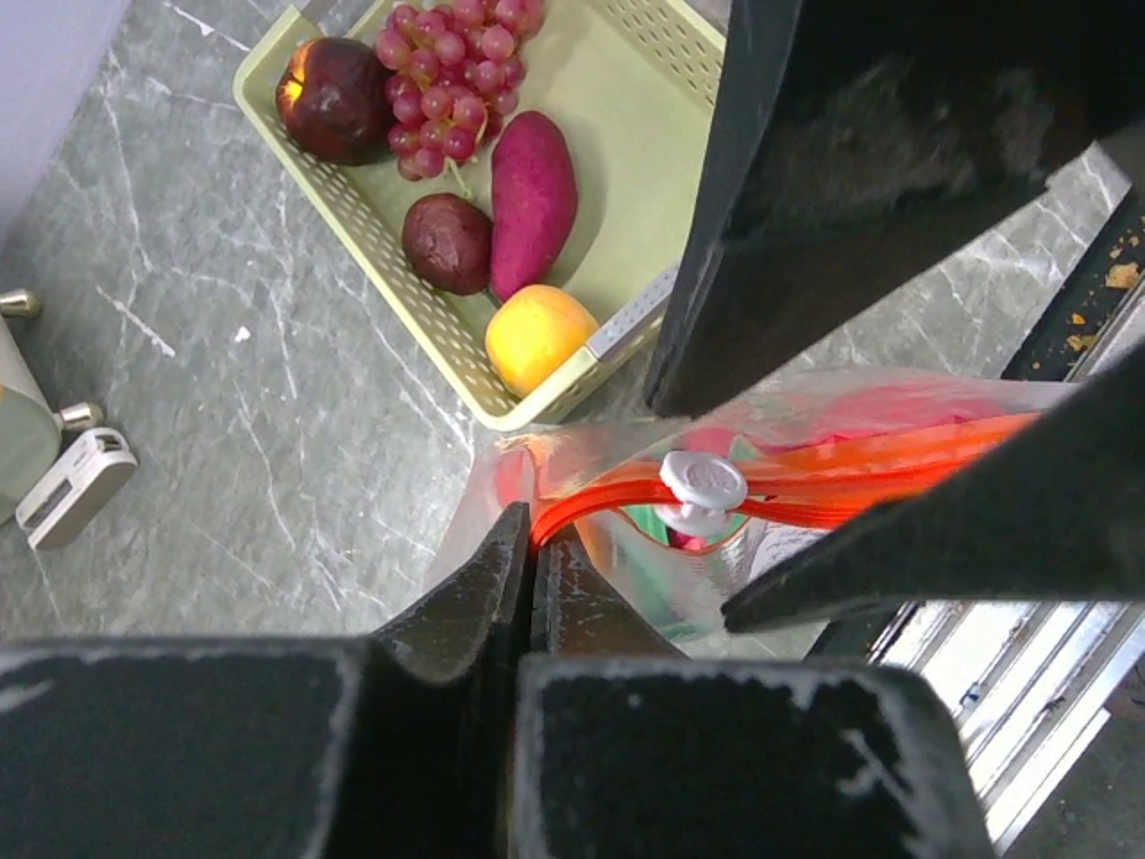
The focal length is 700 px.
**What would you say the width of the dark red apple is? (Unit: millimeters)**
The span of the dark red apple from edge to edge is 68 mm.

**How about the dark round fruit, does it exceed 100 mm across?**
no

**I'd like to know which is nearer the camera: the pale green tray or the orange.**
Looking at the pale green tray and the orange, the camera sits closer to the orange.

**Could you work out the distance between the purple sweet potato located at column 534, row 201 and the dark round fruit located at column 448, row 242? (Unit: millimeters)**
The vector from the purple sweet potato to the dark round fruit has a length of 55 mm.

